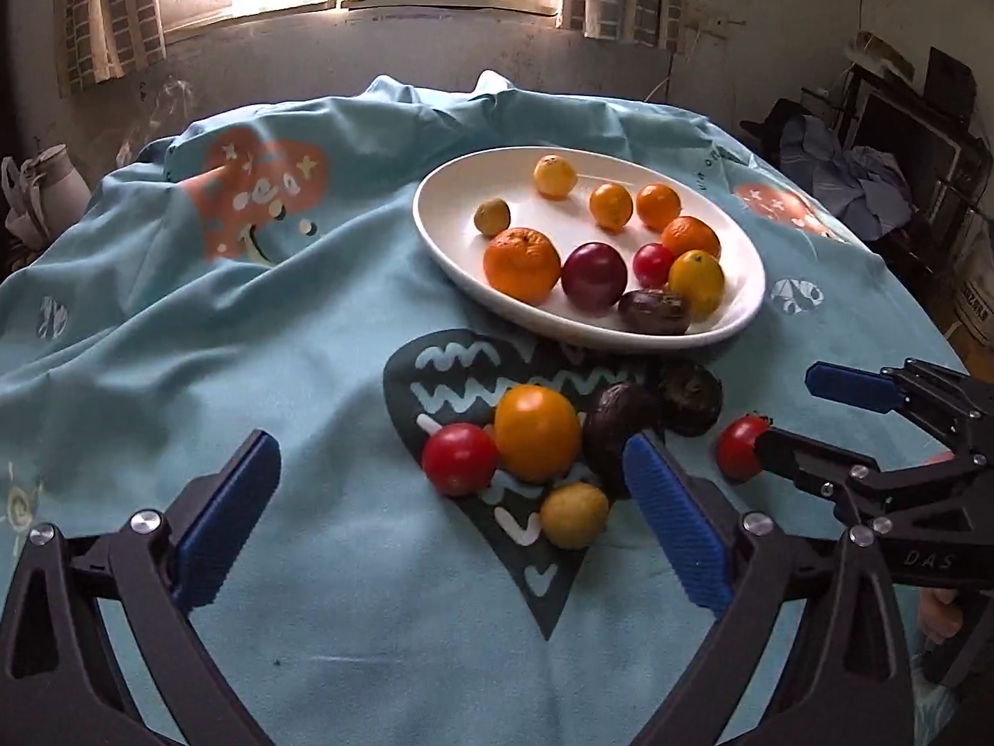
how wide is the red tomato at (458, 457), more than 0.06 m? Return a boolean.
false
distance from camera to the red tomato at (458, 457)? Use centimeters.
15.6 cm, roughly.
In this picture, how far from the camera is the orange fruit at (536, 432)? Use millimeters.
I'd say 159 mm.
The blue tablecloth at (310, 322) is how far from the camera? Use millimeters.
Around 238 mm.
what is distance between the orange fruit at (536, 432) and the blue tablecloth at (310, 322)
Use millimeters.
145 mm
